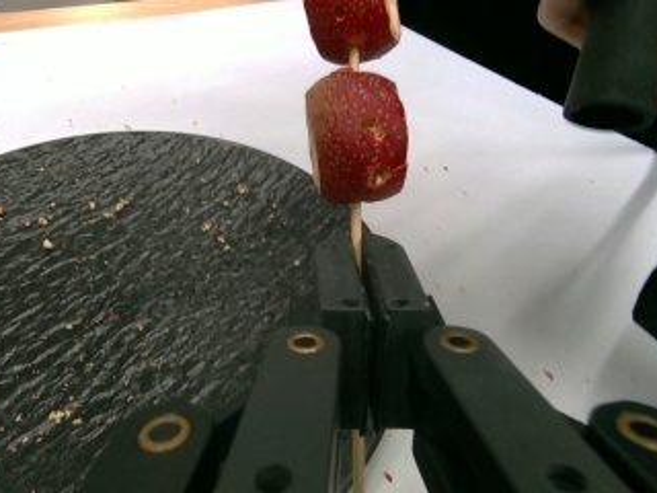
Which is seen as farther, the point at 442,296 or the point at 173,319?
the point at 442,296

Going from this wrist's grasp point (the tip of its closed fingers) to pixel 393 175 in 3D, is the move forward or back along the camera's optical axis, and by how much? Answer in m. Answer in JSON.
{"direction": "back", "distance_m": 0.034}

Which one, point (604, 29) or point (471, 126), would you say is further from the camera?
point (471, 126)

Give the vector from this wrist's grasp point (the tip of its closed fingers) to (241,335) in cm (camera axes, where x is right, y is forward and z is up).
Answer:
(-4.0, 6.1, -2.8)

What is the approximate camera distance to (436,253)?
245mm

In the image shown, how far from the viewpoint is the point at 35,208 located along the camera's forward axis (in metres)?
0.20

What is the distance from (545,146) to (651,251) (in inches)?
4.49

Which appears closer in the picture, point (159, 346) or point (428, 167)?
point (159, 346)

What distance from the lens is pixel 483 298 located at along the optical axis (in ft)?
0.74

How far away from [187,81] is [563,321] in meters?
0.29

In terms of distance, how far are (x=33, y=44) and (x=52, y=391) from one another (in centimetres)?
30.3

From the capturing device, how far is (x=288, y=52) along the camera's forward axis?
396 mm

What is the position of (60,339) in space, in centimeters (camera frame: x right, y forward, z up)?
(-9.9, 16.0, -3.5)

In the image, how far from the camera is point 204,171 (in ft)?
0.76

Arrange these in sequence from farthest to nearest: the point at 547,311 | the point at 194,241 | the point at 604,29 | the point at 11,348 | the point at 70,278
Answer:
the point at 547,311 → the point at 194,241 → the point at 70,278 → the point at 11,348 → the point at 604,29

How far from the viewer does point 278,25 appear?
0.44m

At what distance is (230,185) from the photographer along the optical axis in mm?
229

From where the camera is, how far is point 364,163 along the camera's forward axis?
7.7 centimetres

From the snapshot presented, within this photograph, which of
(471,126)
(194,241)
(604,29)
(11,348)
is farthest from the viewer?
(471,126)

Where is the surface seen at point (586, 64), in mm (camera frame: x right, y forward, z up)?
(76, 134, 54)

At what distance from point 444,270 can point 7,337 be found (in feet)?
0.64

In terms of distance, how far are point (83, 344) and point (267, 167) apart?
12.4cm

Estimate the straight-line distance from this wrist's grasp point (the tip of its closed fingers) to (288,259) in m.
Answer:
0.09

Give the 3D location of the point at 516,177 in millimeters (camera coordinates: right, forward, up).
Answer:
(130, 315, 48)

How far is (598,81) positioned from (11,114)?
304 mm

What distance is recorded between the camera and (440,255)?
9.62 inches

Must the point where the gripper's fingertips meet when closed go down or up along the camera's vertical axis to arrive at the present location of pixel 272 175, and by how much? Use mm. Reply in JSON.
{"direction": "up", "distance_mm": 45}
